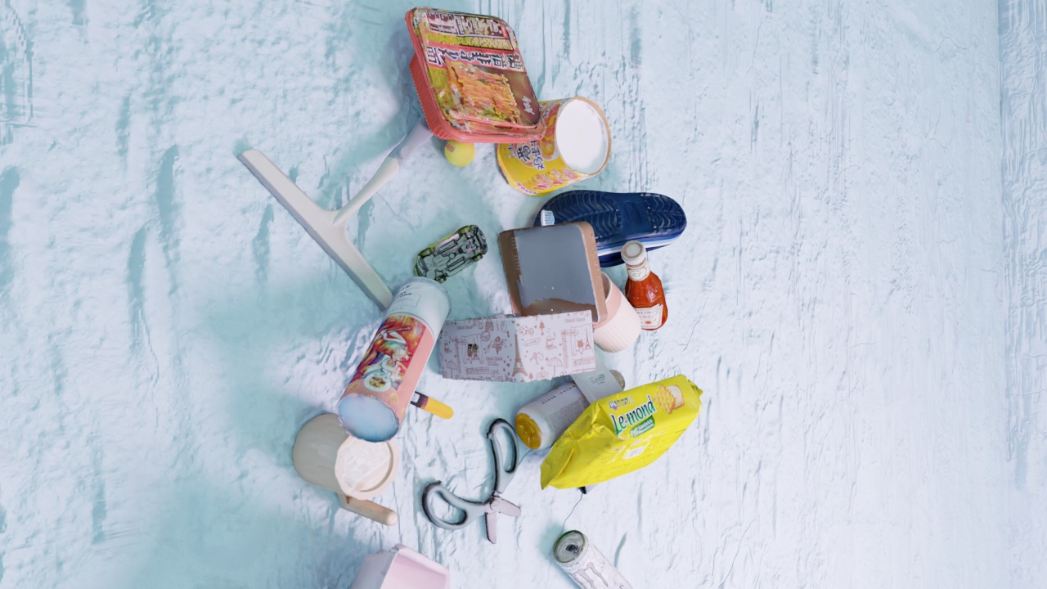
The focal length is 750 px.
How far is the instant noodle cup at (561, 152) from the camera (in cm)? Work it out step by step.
Opposite edges: (498, 165), (608, 124)
True span across the line of sight ≈ 16.4 cm
Apparent span = √((608 − 498)² + (165 − 124)²) = 117 px
Distance = focal length × true span / apparent span = 750 × 16.4 / 117 = 105.1 cm
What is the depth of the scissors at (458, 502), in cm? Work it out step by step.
Opposite edges: (428, 519), (515, 433)
True span across the line of sight ≈ 16.5 cm
Apparent span = √((515 − 428)² + (519 − 433)²) = 122 px
Distance = focal length × true span / apparent span = 750 × 16.5 / 122 = 101.4 cm
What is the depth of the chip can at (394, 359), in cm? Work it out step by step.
Opposite edges: (427, 278), (358, 438)
True span across the line of sight ≈ 19.6 cm
Apparent span = √((427 − 358)² + (438 − 278)²) = 174 px
Distance = focal length × true span / apparent span = 750 × 19.6 / 174 = 84.5 cm
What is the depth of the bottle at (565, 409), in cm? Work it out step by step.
Opposite edges: (524, 445), (617, 370)
True span across the line of sight ≈ 17.3 cm
Apparent span = √((617 − 524)² + (445 − 370)²) = 119 px
Distance = focal length × true span / apparent span = 750 × 17.3 / 119 = 109.0 cm
